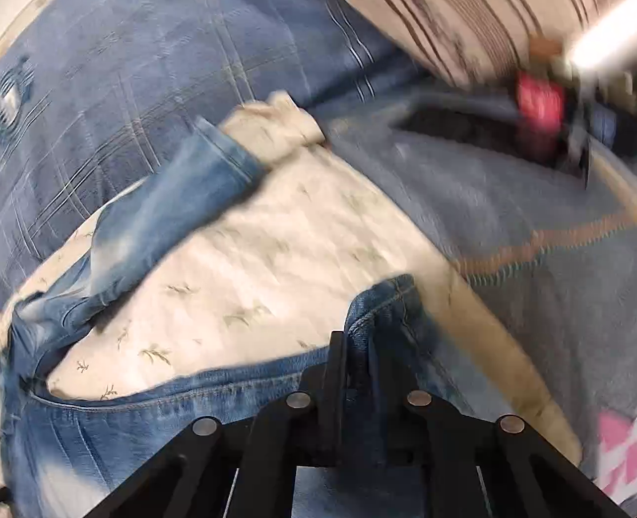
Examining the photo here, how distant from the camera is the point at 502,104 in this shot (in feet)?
0.735

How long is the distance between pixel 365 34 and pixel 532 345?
0.383 meters

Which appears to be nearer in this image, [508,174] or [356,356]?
[356,356]

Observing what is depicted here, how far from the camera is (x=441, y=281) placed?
142 mm

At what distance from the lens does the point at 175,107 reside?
0.328 meters

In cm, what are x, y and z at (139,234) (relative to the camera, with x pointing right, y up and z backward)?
(-16.4, 2.2, -24.5)

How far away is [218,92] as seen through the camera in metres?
0.328

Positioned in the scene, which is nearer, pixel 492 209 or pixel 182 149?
pixel 492 209

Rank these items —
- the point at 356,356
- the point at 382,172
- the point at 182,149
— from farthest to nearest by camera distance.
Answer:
the point at 182,149, the point at 382,172, the point at 356,356

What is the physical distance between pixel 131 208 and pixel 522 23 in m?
0.433

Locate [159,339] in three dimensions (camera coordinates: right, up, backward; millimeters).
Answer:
(-102, -50, -172)

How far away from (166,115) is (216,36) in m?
0.120

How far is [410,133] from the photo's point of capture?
22.6 centimetres

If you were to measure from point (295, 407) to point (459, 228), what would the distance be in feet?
0.429

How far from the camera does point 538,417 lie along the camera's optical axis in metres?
0.091

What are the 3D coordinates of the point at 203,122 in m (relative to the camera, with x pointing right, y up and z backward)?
(-0.132, 0.150, -0.301)

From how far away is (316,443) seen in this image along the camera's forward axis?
68 mm

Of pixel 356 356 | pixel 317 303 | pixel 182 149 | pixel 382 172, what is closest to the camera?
pixel 356 356

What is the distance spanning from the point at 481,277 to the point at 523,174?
91 millimetres

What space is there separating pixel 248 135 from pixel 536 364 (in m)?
0.285

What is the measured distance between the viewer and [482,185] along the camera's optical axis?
6.67 inches

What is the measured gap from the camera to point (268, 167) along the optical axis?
246 millimetres
